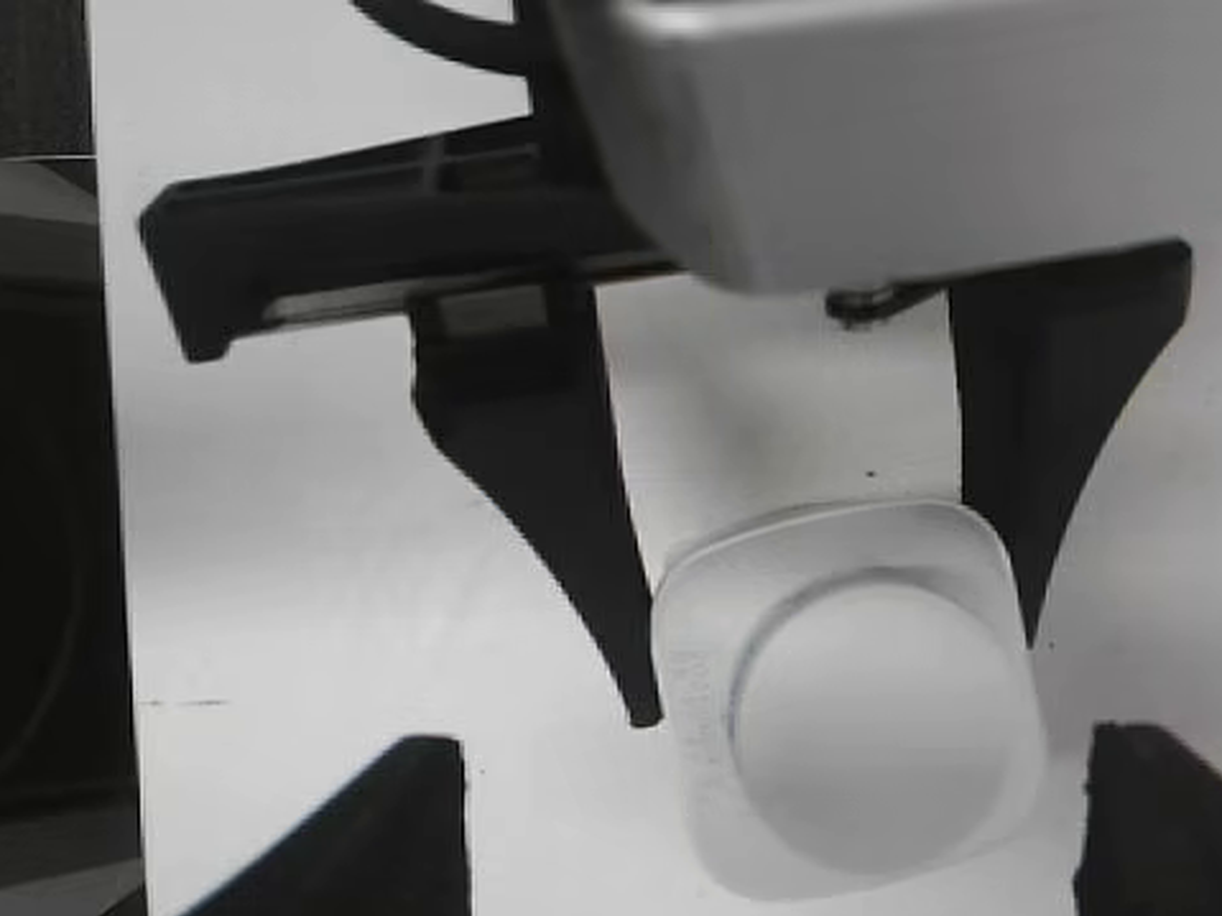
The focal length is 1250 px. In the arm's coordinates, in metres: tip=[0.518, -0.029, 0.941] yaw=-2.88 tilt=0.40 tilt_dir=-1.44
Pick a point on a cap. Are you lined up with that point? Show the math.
Cap: at (881, 715)
Going straight down, the gripper lands at: (758, 742)
Error right in the image ≈ 0.018 m
Error up in the image ≈ 0.004 m
Image right, in the arm's axes = (cos(yaw), sin(yaw)) = (cos(-2.88), sin(-2.88)) = (-0.966, -0.259)
Image up, in the arm's axes = (-sin(yaw), cos(yaw)) = (0.259, -0.966)
Move = error right × image right + error up × image up = 0.018 × (-0.966, -0.259) + 0.004 × (0.259, -0.966) = (-0.016, -0.009) m
New position = tip + move = (0.518, -0.029) + (-0.016, -0.009) = (0.502, -0.038) m
Length of the move = √((-0.016)² + (-0.009)²) = 0.018 m
Lined up (within 0.02 m)? 0.018 < 0.02, so yes
